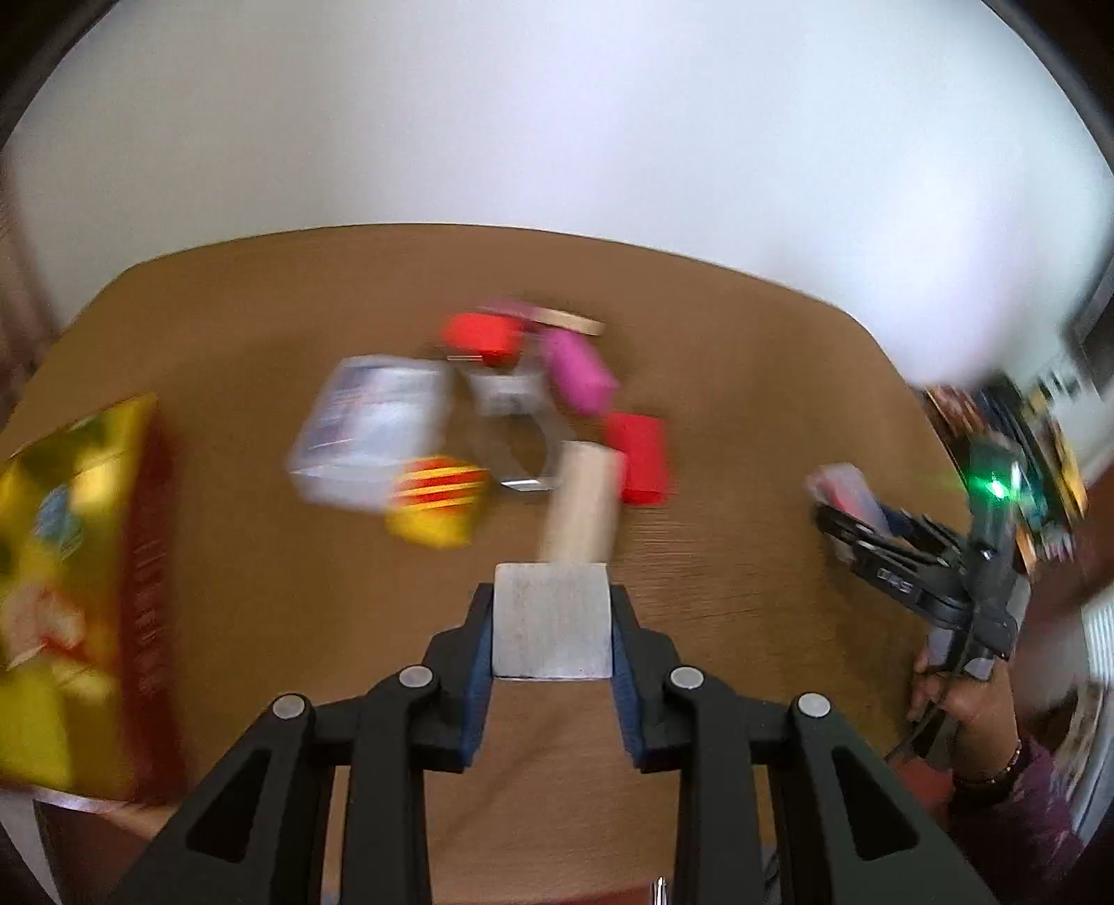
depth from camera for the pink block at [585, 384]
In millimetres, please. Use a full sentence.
In this image, the depth of the pink block at [585, 384] is roughly 269 mm.
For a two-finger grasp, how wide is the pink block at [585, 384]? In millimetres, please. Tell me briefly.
The pink block at [585, 384] is roughly 36 mm across.
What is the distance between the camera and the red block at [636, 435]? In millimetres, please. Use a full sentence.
The z-distance from the camera to the red block at [636, 435] is 273 mm.
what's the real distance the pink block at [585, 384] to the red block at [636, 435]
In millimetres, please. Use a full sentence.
The pink block at [585, 384] and the red block at [636, 435] sit about 46 mm from each other.
